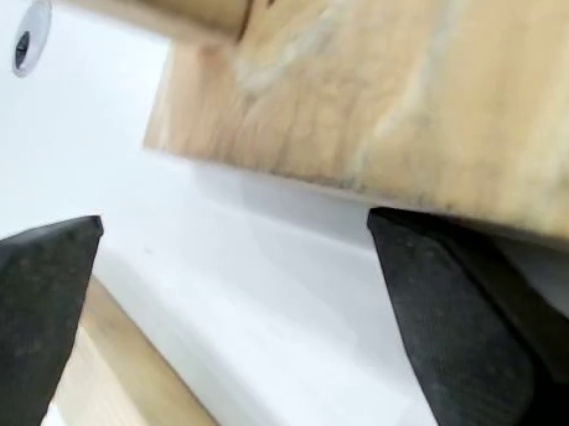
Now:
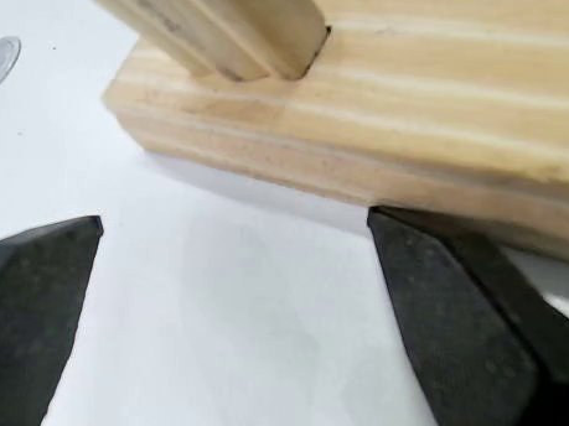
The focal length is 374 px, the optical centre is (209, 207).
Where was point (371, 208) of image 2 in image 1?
on the gripper
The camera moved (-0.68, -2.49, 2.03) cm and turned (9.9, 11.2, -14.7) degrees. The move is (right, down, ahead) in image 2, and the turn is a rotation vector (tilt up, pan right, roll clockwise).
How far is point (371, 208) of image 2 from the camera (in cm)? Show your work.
Match in image 1: it moves with the camera, so can't triangulate
Depth by eye ≈ 9.7 cm
